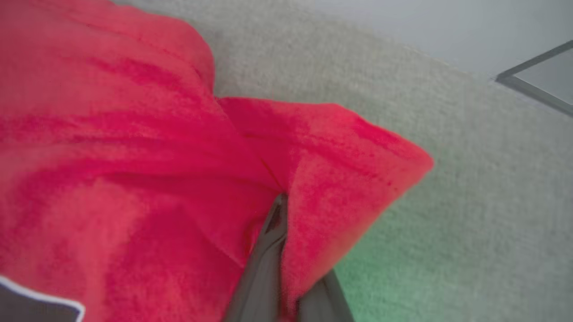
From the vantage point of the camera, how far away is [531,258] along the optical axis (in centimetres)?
12.0

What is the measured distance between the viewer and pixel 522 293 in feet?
0.386
